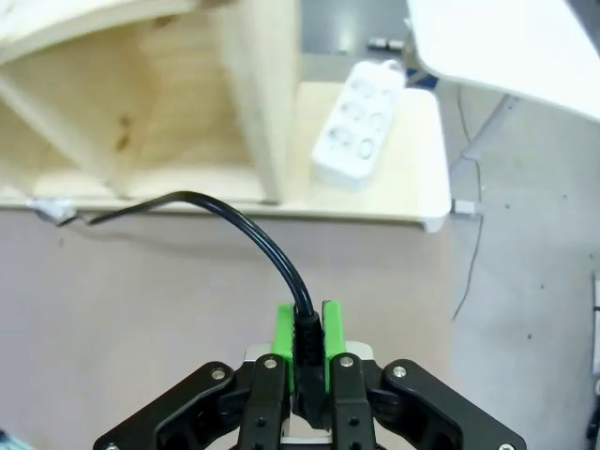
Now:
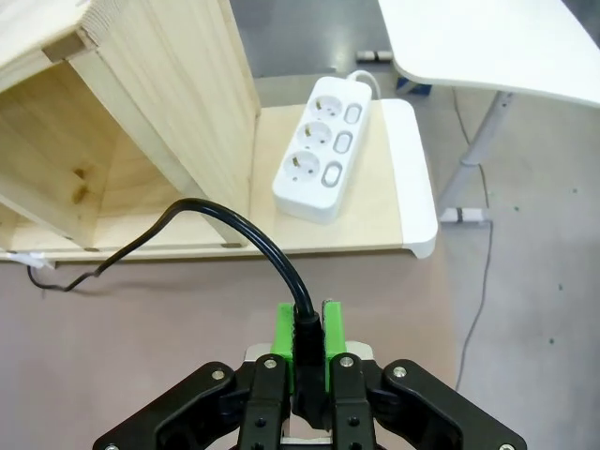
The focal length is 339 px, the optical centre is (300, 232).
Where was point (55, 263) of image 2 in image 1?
[77, 212]
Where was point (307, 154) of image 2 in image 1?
[343, 128]
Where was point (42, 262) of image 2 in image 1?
[64, 209]
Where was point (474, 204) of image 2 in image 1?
[468, 197]
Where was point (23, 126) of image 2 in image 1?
[81, 69]
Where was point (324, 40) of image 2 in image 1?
[338, 23]
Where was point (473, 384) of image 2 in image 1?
[454, 367]
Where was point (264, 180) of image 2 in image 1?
[300, 147]
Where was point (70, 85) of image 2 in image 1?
[123, 38]
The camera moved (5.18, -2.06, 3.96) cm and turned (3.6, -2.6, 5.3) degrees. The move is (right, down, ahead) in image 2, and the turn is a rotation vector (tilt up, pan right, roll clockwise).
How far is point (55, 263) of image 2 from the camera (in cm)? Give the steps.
In image 1: (77, 212)
Lens distortion: too large to triangulate
Depth by eye ≈ 44.1 cm
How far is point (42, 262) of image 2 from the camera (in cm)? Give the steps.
In image 1: (64, 209)
Lens distortion: too large to triangulate
Depth by eye ≈ 43.3 cm
